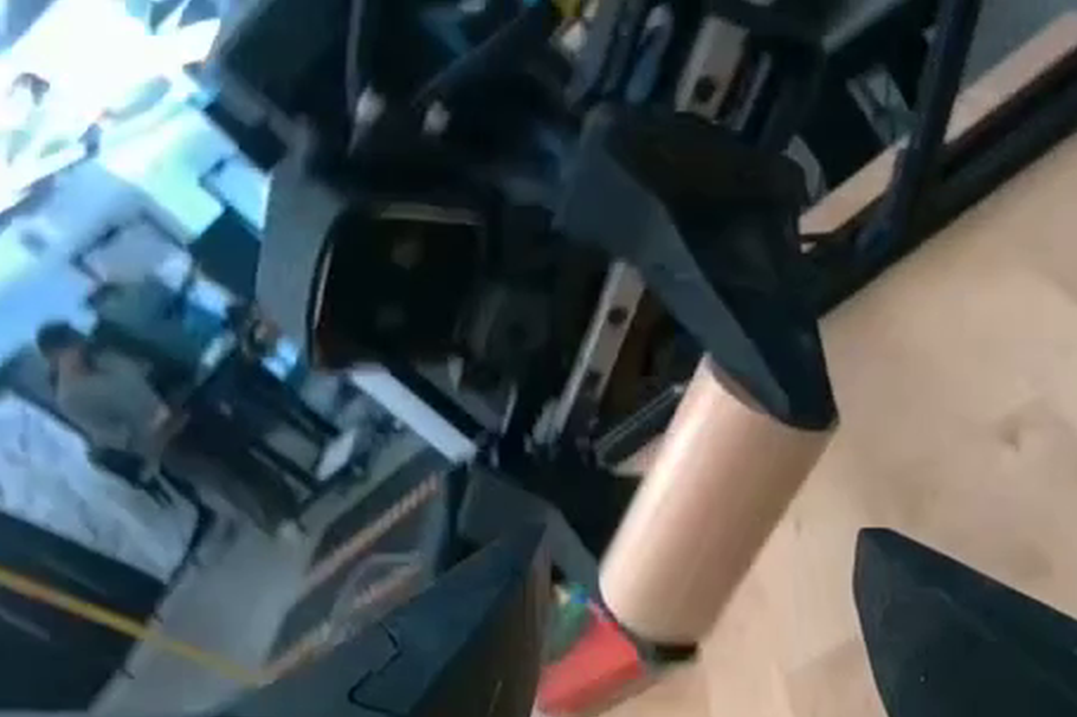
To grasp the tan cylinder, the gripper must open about 27 millimetres.
